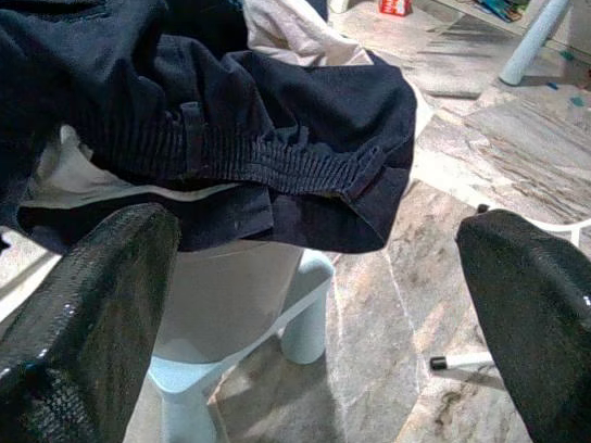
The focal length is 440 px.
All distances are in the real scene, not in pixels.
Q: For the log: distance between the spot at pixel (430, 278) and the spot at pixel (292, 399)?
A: The distance is about 41.9 cm.
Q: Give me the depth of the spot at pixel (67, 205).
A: 24.9 cm.
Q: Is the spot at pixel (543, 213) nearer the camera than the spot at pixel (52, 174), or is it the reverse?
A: That's the spot at pixel (52, 174).
